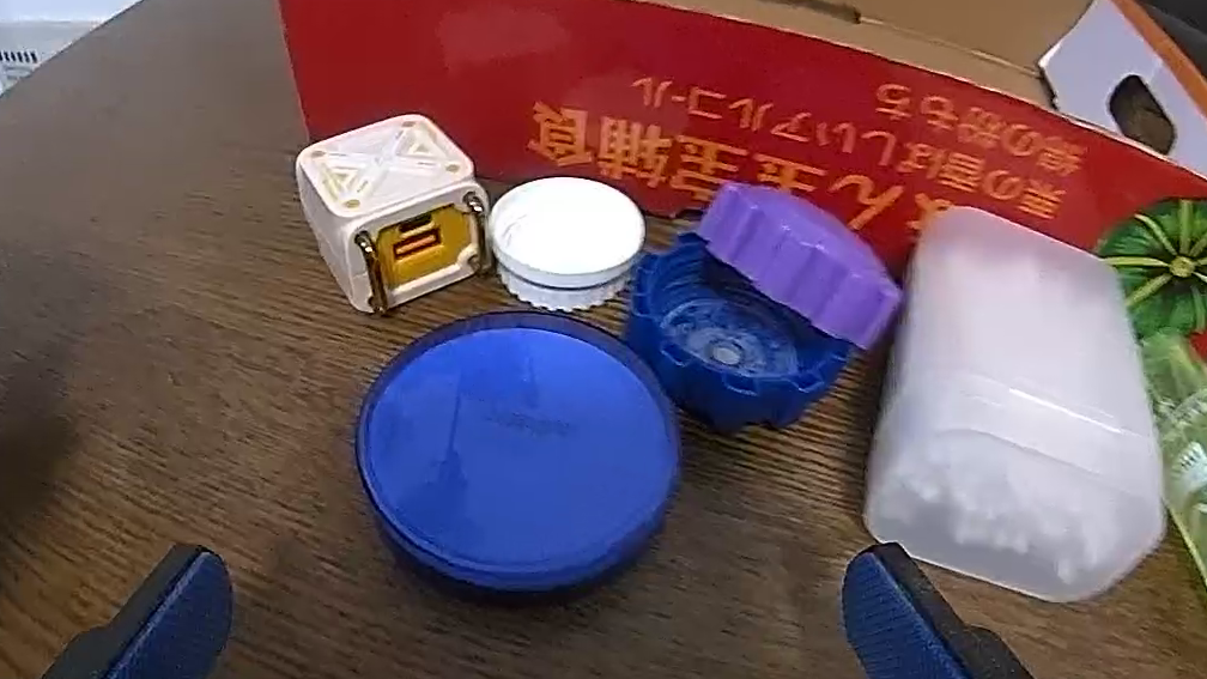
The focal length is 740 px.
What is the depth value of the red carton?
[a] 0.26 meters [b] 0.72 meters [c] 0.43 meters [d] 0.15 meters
[d] 0.15 meters
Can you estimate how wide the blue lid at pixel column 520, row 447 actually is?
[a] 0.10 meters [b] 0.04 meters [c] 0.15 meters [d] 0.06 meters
[d] 0.06 meters
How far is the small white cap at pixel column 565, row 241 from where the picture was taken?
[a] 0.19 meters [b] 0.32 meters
[a] 0.19 meters
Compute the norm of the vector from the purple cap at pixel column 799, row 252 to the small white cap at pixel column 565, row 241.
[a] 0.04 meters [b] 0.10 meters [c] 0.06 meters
[c] 0.06 meters
